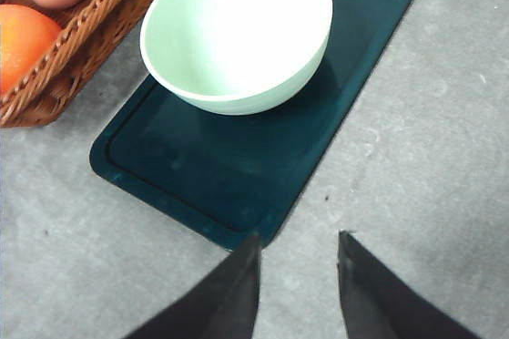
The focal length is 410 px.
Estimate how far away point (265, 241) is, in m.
0.266
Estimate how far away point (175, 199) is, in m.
0.288
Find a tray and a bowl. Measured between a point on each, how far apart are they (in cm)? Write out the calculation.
Tray: at (229, 176), depth: about 29.4 cm
Bowl: at (234, 34), depth: about 32.9 cm
Offset across the image: about 11.1 cm
Depth offset = 32.9 - 29.4 = 3.5 cm
Distance = sqrt(offset across the image^2 + depth offset^2) = sqrt(11.1^2 + 3.5^2) = 11.6 cm
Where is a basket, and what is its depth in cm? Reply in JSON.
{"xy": [96, 23], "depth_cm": 30.7}
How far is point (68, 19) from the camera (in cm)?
38.1
